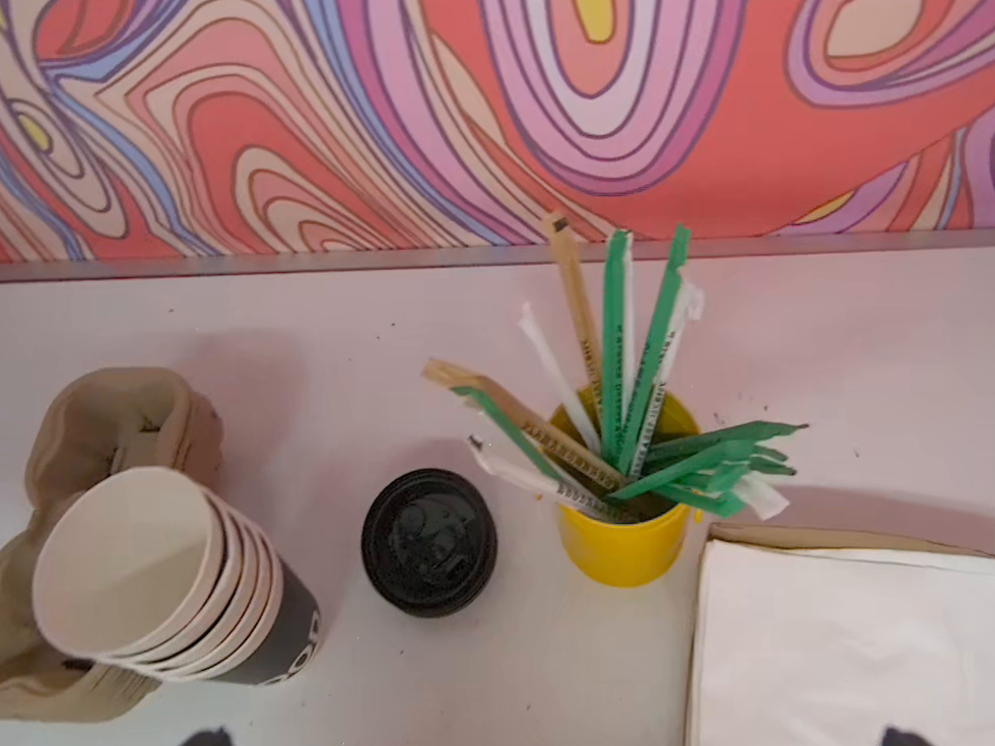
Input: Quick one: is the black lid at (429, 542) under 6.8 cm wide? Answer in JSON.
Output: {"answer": false}
